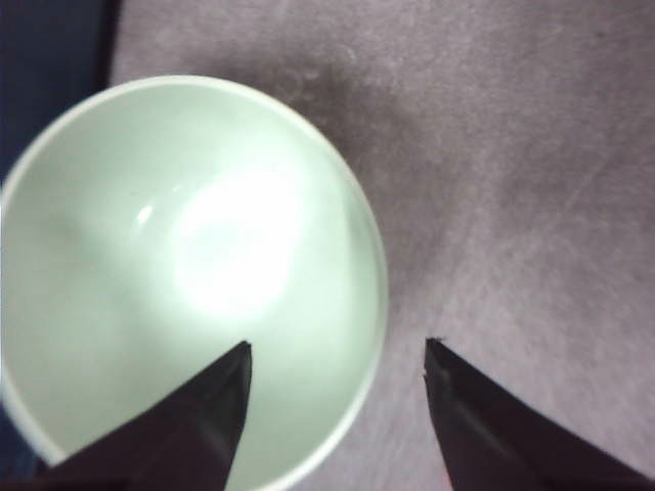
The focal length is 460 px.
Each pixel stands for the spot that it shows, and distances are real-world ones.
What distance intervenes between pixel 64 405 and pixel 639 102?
23.9 centimetres

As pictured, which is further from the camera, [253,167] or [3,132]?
[3,132]

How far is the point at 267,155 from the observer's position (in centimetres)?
17.3

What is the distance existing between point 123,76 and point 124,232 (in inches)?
2.77

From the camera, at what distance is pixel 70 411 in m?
0.17

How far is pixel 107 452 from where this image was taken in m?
0.07

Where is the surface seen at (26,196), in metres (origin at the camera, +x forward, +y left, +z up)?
(0.157, 0.105, 0.016)

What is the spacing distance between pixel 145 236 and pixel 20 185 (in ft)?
0.19

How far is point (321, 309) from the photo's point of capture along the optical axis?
181 mm

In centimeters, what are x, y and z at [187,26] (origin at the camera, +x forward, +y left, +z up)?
(20.3, 6.5, 9.5)

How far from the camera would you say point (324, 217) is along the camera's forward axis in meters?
0.17

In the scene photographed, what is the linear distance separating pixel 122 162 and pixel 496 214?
146 mm

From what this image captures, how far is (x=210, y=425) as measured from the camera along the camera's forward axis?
92 mm

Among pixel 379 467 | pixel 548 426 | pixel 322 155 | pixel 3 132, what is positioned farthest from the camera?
pixel 3 132

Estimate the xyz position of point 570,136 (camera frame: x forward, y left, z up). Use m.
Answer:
(0.180, -0.091, 0.042)

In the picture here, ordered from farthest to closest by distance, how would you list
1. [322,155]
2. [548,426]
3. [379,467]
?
1. [379,467]
2. [322,155]
3. [548,426]

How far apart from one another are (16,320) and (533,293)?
19.0 centimetres

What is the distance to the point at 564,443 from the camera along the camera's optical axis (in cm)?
7.6

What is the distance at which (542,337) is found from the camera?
0.598ft

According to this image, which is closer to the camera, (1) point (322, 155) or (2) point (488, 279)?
(1) point (322, 155)

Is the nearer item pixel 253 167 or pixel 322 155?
pixel 322 155

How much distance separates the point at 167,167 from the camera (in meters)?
0.19

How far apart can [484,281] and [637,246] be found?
5.7cm
